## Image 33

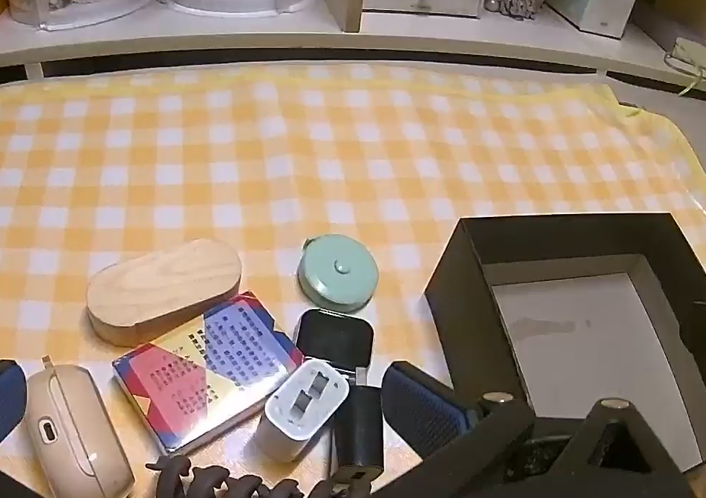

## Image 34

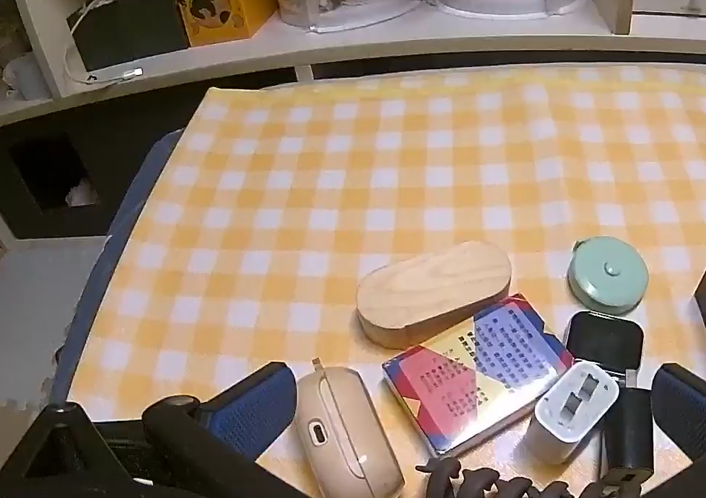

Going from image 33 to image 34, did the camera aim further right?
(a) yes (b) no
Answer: (b) no
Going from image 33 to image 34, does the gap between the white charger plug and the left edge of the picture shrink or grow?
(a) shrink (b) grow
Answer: (b) grow
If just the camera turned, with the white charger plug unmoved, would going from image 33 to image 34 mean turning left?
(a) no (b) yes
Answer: (b) yes
